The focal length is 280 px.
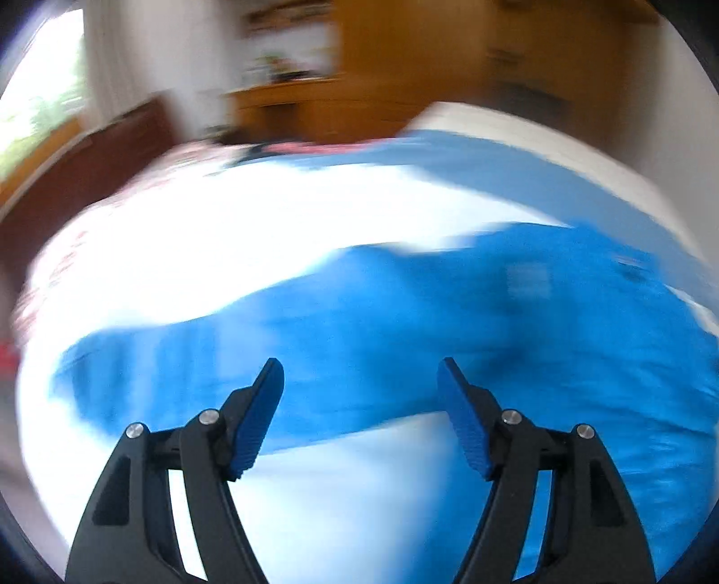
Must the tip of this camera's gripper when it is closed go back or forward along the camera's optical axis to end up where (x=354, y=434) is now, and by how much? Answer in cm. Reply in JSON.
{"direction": "forward", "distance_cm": 4.7}

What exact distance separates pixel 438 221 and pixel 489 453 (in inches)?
11.41

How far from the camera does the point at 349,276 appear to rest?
0.235 metres

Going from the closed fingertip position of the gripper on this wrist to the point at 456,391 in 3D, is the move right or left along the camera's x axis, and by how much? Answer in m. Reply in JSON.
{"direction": "right", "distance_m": 0.035}

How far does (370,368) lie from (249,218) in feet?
0.876

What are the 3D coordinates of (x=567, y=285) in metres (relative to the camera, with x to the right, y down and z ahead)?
(0.210, -0.011, 0.223)

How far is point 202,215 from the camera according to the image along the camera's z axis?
367mm

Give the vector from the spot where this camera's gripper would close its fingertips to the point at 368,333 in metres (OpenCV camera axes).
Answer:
(0.006, -0.007, 0.077)

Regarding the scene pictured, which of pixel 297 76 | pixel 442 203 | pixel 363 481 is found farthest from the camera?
pixel 297 76

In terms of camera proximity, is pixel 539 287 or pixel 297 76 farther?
pixel 297 76

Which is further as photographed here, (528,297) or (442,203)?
(442,203)

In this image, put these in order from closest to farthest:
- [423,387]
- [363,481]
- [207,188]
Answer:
[363,481] → [423,387] → [207,188]

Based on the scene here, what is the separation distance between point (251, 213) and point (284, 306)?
18.6cm

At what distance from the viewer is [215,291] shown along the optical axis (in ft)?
0.873

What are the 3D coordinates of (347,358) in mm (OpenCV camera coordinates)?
(-10, 47, 202)

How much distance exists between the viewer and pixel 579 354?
18.2cm

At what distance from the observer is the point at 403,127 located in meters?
1.746

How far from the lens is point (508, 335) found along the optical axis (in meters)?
0.196

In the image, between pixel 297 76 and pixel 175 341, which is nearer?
pixel 175 341

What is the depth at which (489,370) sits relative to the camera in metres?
0.185

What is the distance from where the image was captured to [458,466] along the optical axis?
155 mm

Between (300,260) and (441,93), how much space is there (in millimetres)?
1868

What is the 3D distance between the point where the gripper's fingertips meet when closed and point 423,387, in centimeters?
8.0

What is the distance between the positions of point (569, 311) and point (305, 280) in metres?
0.258

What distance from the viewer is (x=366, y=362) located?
7.85 inches

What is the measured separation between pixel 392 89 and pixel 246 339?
6.628 ft

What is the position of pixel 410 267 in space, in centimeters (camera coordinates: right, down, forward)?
(4.2, -2.4, 23.0)
